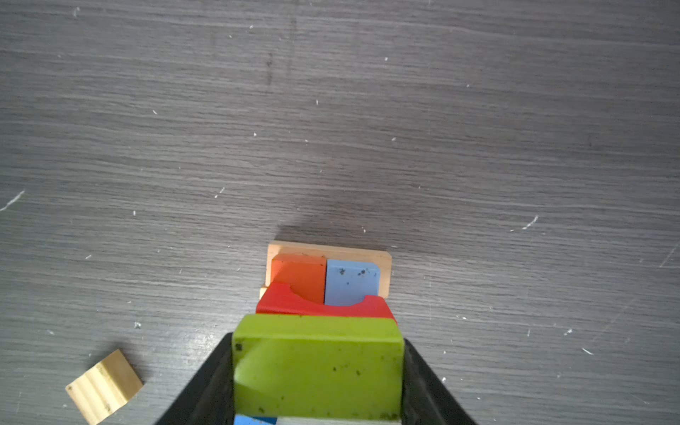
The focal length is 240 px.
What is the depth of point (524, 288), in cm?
15.2
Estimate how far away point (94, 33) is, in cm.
15.1
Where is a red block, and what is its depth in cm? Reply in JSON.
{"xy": [279, 301], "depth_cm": 11.0}
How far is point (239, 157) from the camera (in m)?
0.153
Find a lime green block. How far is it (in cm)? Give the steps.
Position in the image: (315, 366)
Opposite edges: (233, 364), (402, 369)
Span in pixels = sqrt((402 - 233)^2 + (369 - 364)^2) = 169 px
Real span ≈ 5.8 cm
Depth = focal length * real span / span in pixels = 240 * 5.8 / 169 = 8.2 cm
